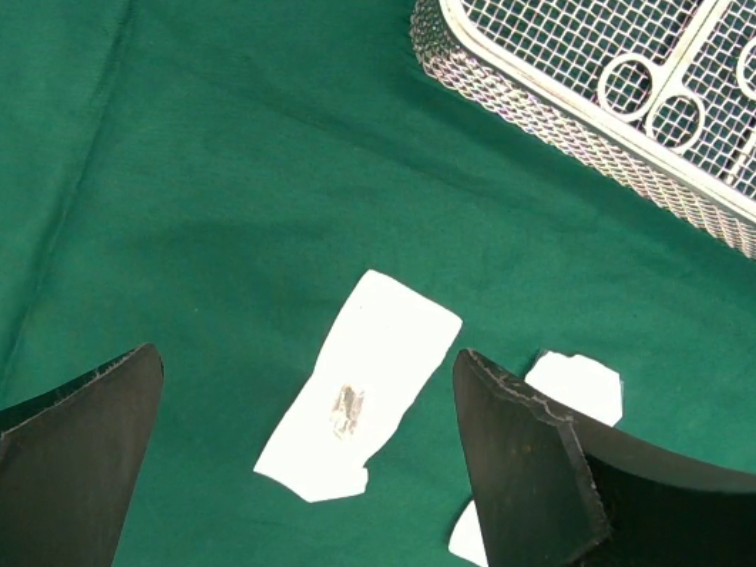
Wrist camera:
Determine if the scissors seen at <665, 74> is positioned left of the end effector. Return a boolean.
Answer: false
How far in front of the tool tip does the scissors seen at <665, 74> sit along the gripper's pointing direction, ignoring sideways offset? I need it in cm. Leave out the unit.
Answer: 14.5
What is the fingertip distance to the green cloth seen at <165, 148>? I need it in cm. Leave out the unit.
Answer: 13.6
